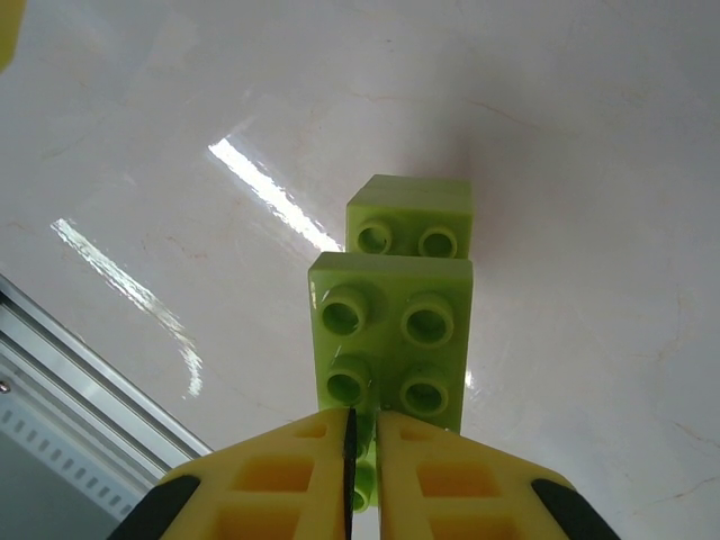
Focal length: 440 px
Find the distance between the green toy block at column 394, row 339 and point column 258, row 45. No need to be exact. 6 inches.
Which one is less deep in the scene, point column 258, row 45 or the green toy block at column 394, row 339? The green toy block at column 394, row 339.
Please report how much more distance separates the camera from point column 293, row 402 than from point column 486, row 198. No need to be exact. 3 inches.
